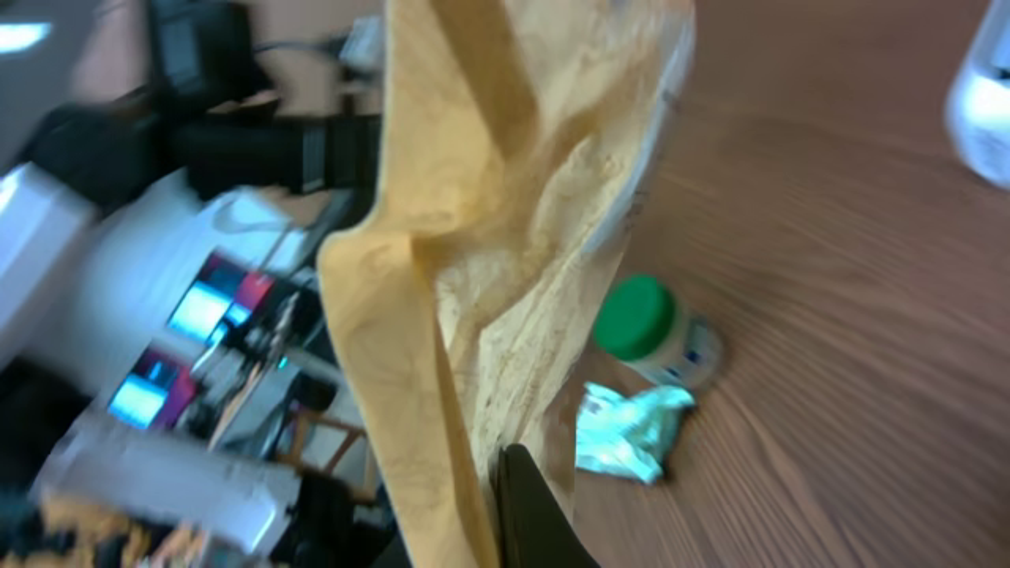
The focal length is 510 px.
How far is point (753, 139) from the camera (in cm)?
51.7
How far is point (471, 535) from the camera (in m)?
0.071
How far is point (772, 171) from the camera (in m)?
0.469
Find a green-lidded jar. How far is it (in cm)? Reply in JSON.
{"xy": [650, 332], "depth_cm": 35.7}
